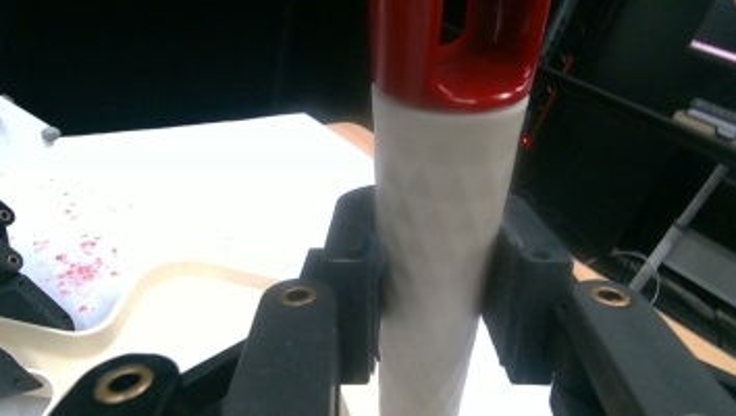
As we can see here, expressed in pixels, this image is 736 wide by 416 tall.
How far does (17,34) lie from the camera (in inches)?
34.81

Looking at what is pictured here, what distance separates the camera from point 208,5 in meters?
1.118

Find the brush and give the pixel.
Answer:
[450,213]

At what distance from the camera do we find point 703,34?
4.115 ft

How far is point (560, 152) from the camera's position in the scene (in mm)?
1838

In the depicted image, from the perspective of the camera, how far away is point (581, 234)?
176.2 cm

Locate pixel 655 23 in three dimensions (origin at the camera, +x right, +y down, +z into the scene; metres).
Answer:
(1.030, -0.658, 1.560)

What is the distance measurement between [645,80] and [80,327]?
1867 mm

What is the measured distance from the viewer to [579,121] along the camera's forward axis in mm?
1754

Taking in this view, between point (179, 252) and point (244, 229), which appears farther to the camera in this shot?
point (244, 229)

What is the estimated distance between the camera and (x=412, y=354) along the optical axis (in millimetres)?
97

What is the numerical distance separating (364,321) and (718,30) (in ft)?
5.271

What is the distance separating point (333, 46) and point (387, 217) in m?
1.424

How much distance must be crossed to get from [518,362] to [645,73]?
1886 millimetres

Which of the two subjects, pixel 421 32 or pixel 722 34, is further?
pixel 722 34

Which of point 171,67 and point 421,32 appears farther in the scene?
point 171,67

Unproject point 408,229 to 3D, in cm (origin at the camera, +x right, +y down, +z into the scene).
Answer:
(0.7, 0.4, 8.1)

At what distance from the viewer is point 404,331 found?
0.310ft
